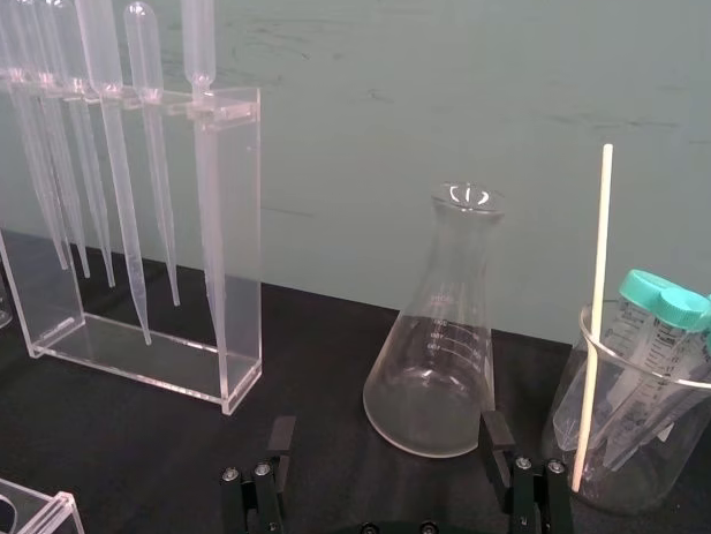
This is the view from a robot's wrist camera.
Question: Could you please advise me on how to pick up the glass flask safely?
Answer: Grip it gently and keep it upright.

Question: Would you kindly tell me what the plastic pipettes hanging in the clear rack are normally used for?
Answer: They are normally used for transferring small amounts of liquid.

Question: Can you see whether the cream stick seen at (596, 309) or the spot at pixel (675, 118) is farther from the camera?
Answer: The spot at pixel (675, 118)

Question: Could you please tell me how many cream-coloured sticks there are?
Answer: There is one cream-coloured stick.

